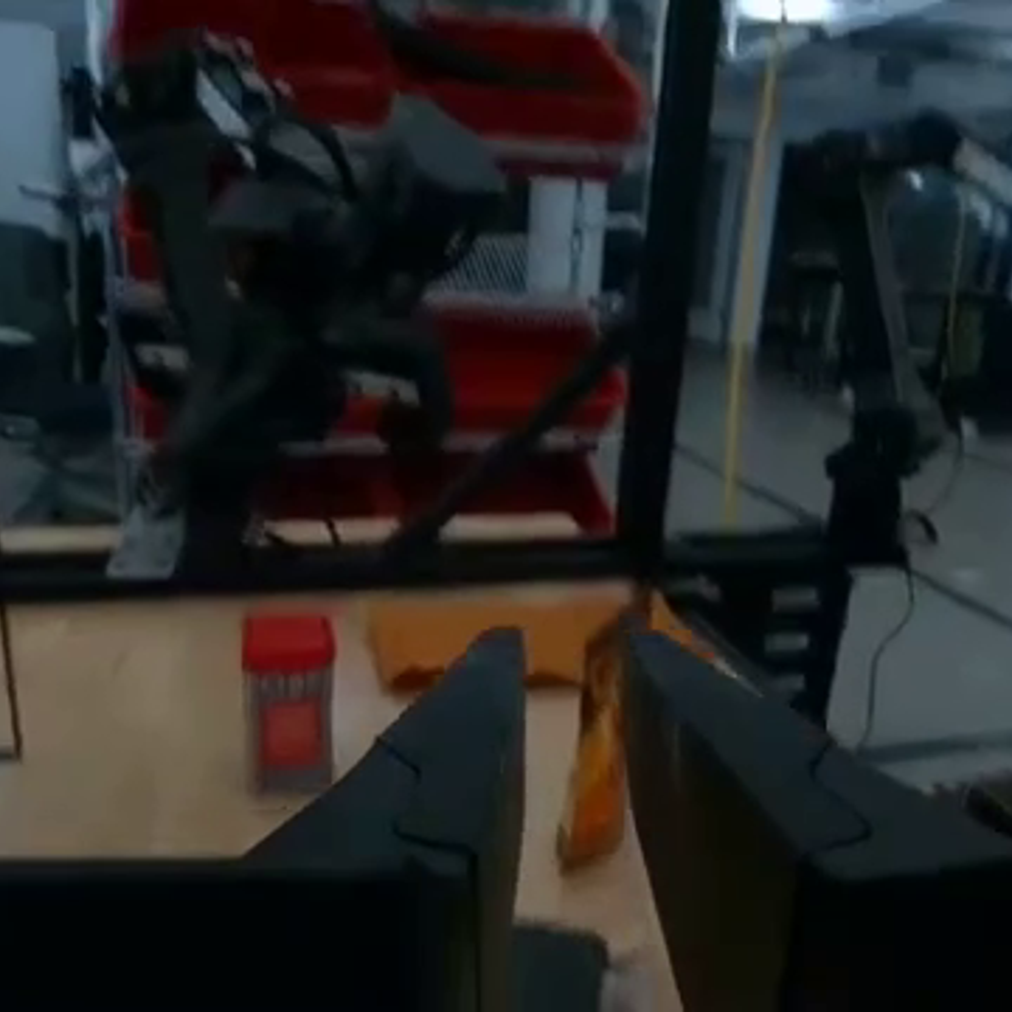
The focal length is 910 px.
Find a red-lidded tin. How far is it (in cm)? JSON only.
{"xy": [285, 642], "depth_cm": 45.7}
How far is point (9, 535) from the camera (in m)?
0.792
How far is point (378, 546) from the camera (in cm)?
75.4
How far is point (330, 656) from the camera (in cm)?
45.5
